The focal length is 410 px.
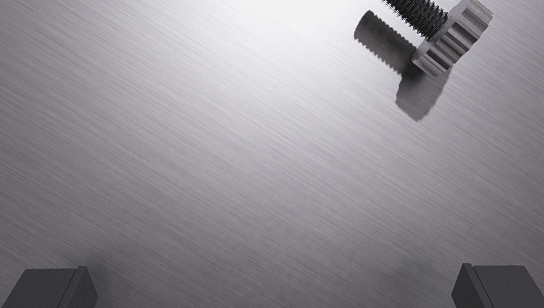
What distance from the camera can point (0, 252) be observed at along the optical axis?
0.378 ft

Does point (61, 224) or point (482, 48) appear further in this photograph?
point (482, 48)

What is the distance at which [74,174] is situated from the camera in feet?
0.391

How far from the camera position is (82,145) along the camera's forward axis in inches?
4.73

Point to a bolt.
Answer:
(442, 31)

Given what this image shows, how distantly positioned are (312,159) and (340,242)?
2.7 cm

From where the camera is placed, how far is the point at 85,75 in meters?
0.122

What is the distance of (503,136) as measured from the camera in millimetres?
136

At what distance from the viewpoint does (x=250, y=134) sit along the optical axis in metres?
0.126

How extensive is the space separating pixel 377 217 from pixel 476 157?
3.9 cm

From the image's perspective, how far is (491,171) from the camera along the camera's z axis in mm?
134

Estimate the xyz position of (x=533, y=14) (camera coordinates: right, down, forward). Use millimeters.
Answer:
(90, -48, 141)

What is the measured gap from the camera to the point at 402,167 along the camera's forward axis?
131mm

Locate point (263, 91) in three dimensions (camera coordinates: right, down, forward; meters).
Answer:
(-0.002, -0.019, 0.128)

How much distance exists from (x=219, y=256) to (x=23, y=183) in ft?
0.196

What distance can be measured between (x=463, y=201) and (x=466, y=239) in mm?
12
